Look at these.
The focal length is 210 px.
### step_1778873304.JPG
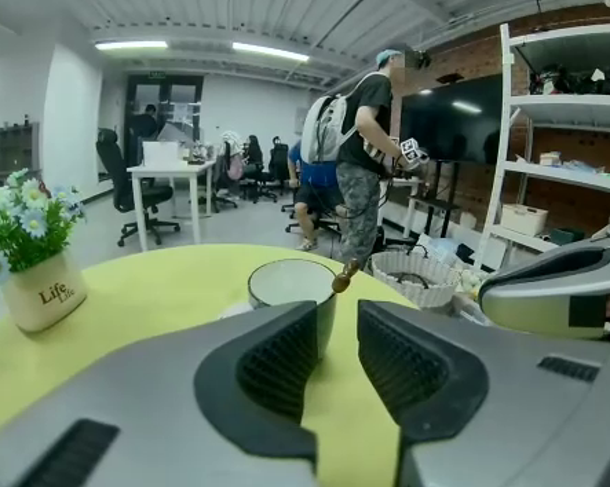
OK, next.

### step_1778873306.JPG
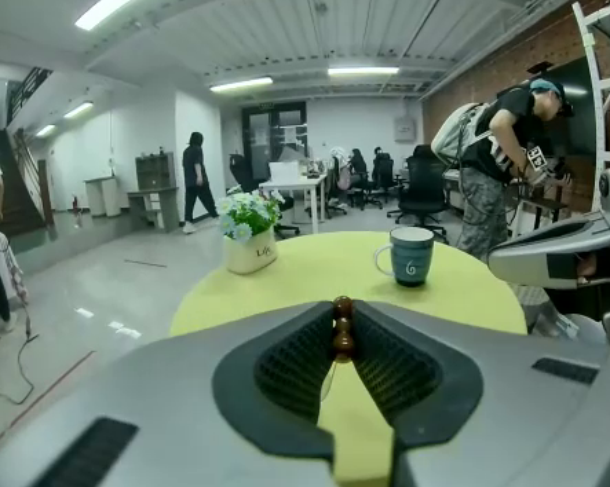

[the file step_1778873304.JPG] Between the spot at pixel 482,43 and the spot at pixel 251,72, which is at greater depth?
spot at pixel 251,72
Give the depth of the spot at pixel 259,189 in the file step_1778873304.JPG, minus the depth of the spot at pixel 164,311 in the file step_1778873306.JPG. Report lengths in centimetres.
260.4
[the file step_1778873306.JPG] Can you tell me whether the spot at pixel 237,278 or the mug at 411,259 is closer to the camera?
mug at 411,259
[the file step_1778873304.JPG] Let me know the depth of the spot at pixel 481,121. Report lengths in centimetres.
112.3
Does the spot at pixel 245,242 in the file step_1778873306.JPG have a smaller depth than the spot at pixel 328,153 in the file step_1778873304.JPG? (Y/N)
Y
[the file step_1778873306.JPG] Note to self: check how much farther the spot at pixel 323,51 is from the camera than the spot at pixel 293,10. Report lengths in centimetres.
105.3
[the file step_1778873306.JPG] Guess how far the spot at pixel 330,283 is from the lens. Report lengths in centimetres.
40.5
